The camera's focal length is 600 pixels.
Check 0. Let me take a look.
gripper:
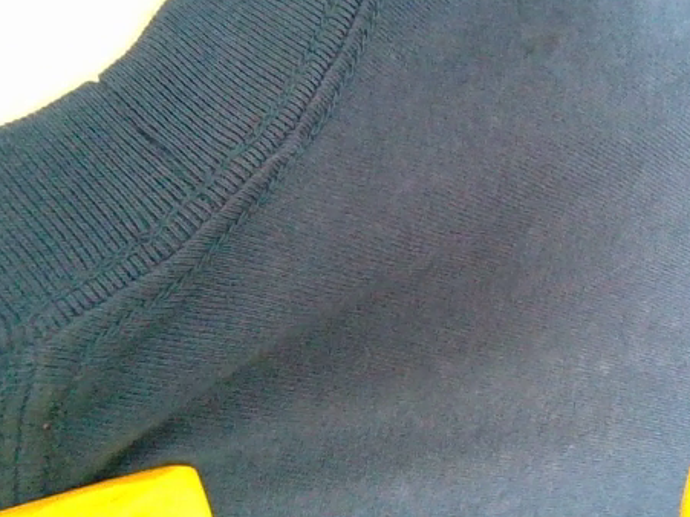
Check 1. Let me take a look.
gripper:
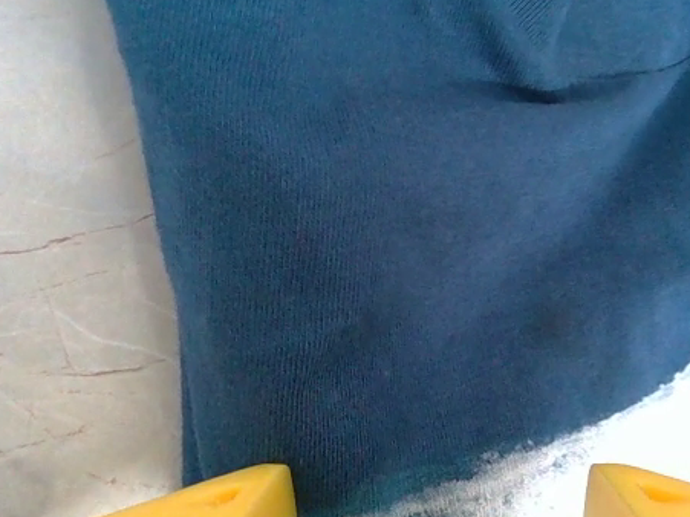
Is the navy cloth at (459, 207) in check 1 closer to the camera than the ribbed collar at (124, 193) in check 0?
no
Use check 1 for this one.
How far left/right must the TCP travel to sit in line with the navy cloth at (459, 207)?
right by 0.005 m
